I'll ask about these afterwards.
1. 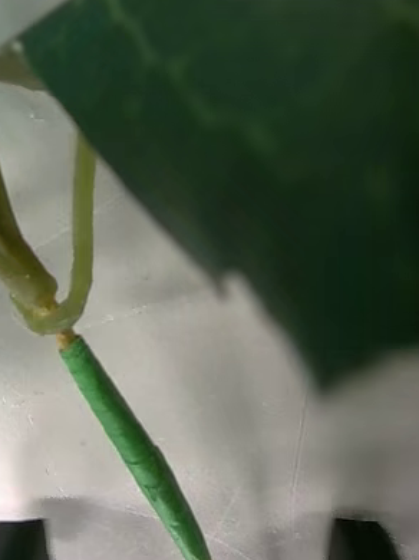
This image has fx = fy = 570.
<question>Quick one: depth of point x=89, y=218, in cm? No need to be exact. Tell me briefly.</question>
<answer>About 9 cm.</answer>
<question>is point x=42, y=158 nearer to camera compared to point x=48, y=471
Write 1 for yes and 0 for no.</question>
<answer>1</answer>
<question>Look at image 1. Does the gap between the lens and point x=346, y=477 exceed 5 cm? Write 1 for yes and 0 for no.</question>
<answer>1</answer>
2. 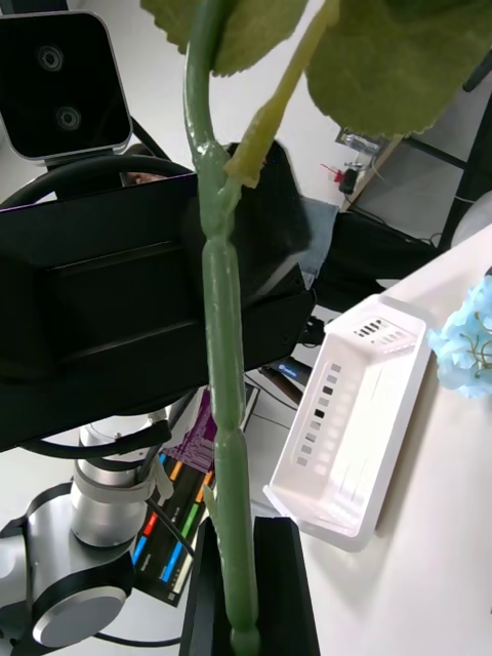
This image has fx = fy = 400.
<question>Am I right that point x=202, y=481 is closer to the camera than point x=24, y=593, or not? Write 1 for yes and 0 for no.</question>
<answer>0</answer>
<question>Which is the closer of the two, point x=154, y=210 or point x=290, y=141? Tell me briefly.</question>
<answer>Going with point x=154, y=210.</answer>
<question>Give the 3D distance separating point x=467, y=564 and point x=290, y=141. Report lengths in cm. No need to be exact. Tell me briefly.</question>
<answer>257 cm</answer>
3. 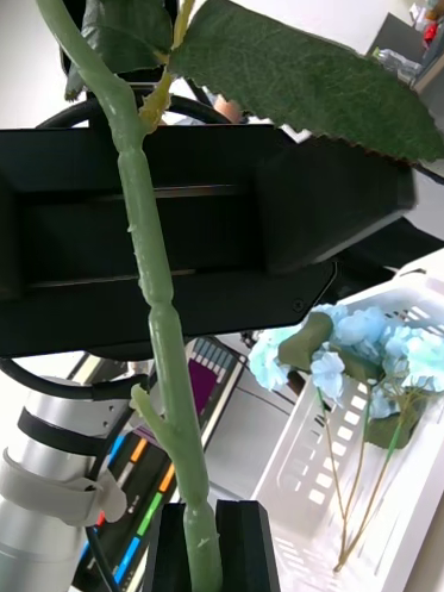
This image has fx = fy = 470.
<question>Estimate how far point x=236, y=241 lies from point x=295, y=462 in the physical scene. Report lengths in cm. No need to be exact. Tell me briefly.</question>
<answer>That's roughly 63 cm.</answer>
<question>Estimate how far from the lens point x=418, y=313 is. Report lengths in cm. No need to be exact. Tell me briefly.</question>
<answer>It's about 57 cm away.</answer>
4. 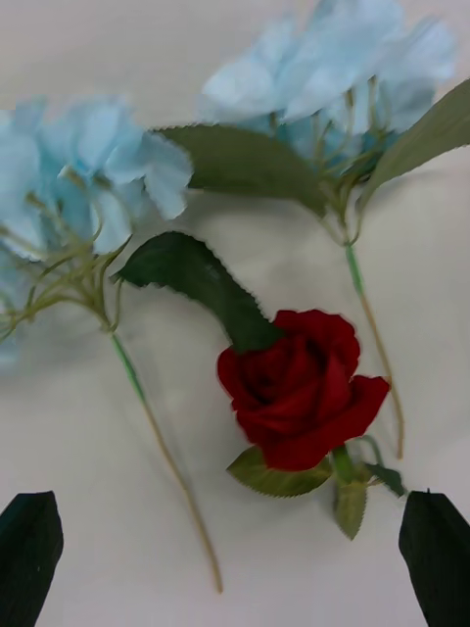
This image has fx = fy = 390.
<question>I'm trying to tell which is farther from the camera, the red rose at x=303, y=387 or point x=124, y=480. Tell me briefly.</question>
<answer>Point x=124, y=480.</answer>
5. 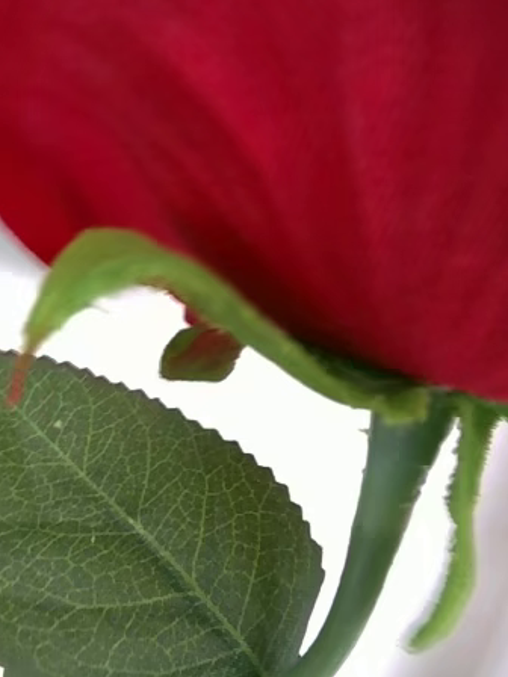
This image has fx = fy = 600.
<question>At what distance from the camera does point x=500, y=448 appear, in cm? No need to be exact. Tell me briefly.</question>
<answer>About 19 cm.</answer>
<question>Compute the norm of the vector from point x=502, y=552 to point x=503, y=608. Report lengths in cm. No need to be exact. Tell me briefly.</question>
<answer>Around 2 cm.</answer>
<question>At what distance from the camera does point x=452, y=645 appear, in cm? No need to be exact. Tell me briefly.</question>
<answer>It's 20 cm away.</answer>
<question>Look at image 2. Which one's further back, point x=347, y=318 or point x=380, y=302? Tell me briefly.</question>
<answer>Probably point x=347, y=318.</answer>
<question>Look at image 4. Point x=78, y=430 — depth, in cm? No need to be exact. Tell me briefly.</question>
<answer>That's 23 cm.</answer>
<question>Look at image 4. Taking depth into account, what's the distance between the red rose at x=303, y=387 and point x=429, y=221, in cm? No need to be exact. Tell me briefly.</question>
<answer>Somewhere around 18 cm.</answer>
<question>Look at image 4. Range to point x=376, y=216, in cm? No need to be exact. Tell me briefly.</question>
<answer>I'd say 27 cm.</answer>
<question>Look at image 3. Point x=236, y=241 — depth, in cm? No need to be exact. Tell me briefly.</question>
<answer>About 14 cm.</answer>
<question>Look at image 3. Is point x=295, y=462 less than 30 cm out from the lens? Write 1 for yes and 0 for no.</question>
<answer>0</answer>
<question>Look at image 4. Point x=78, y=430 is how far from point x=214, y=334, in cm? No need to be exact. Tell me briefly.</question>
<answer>Around 10 cm.</answer>
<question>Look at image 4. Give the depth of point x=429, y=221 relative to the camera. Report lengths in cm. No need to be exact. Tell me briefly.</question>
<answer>The depth is 28 cm.</answer>
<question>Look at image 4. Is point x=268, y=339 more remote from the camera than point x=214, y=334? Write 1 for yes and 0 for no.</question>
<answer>0</answer>
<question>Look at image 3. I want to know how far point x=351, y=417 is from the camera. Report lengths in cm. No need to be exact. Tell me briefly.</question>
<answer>It's 71 cm away.</answer>
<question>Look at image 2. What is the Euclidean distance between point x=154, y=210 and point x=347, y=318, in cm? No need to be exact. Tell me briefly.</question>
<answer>I'd say 65 cm.</answer>
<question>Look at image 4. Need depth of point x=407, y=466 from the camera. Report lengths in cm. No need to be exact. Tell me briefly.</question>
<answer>29 cm or so.</answer>
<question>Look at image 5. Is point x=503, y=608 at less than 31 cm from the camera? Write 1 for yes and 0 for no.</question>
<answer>1</answer>
